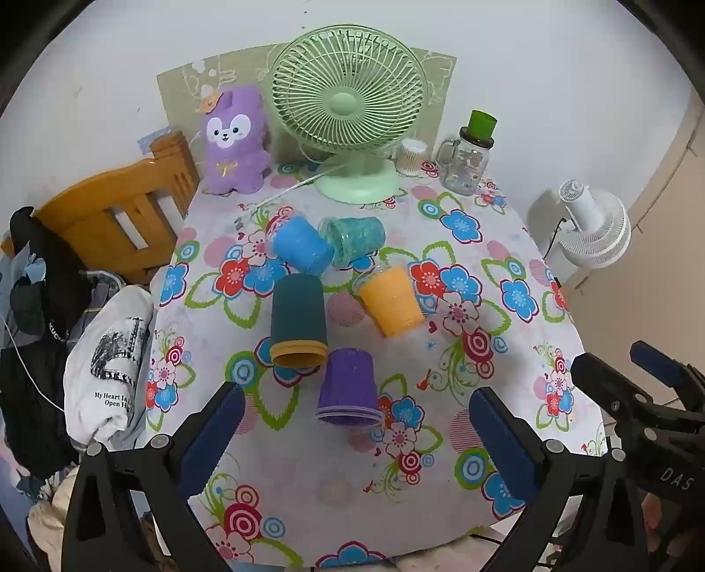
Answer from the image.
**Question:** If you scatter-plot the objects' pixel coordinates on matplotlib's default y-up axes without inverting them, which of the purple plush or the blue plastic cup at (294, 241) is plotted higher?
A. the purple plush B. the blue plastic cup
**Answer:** B. the blue plastic cup

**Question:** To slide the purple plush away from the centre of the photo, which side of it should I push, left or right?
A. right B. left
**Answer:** A. right

